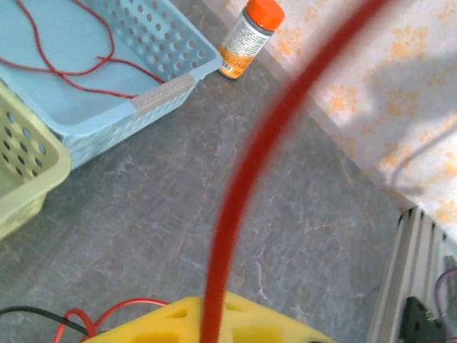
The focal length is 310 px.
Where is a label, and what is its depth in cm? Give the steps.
Pixel: (244, 41)
Edges: (220, 70), (253, 28)
Size in pixels = sqrt((253 - 220)**2 + (70 - 28)**2) = 53 px
Physical size ~ 7.4 cm
Depth = focal length * physical size / size in pixels = 310 * 7.4 / 53 = 43.3 cm
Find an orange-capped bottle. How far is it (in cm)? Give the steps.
Pixel: (261, 16)
Edges: (233, 27), (263, 46)
Size in pixels = sqrt((263 - 233)**2 + (46 - 27)**2) = 36 px
Physical size ~ 4.7 cm
Depth = focal length * physical size / size in pixels = 310 * 4.7 / 36 = 40.5 cm
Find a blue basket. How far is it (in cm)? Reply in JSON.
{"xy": [155, 37], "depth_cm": 36.1}
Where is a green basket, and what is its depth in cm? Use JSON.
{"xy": [21, 157], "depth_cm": 23.0}
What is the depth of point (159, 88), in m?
0.262
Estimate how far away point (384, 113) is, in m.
0.537
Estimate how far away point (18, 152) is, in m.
0.222
